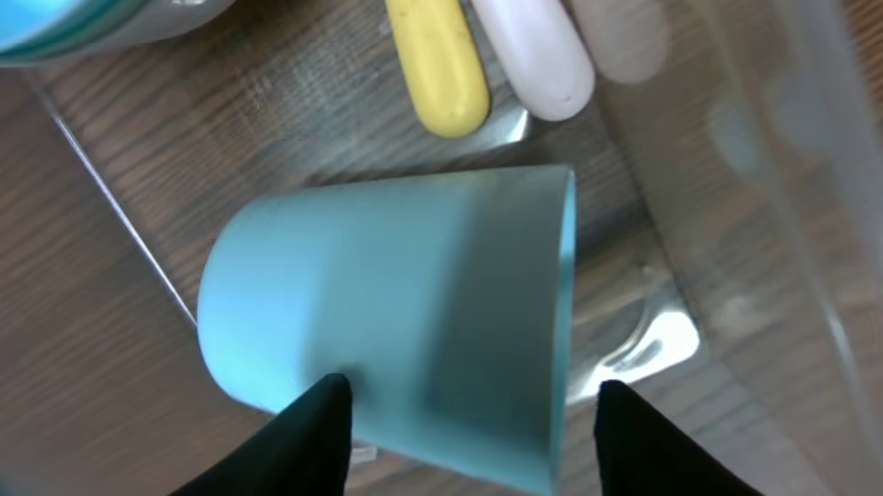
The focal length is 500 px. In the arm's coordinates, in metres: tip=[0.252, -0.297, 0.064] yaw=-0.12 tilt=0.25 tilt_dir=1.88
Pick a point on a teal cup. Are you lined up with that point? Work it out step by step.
Teal cup: at (392, 282)
Spot straight below the gripper: (472, 397)
Error right in the picture ≈ -0.019 m
Error up in the picture ≈ 0.018 m
Picture right, in the arm's axes = (cos(yaw), sin(yaw)) = (cos(-0.12), sin(-0.12)) = (0.993, -0.120)
Picture up, in the arm's axes = (-sin(yaw), cos(yaw)) = (0.120, 0.993)
Move = error right × picture right + error up × picture up = -0.019 × (0.993, -0.120) + 0.018 × (0.120, 0.993) = (-0.017, 0.020) m
New position = tip + move = (0.252, -0.297) + (-0.017, 0.020) = (0.235, -0.277) m
Distance to move = √((-0.017)² + 0.020²) = 0.026 m
Lined up (within 0.02 m)? 0.026 ≥ 0.02, so no
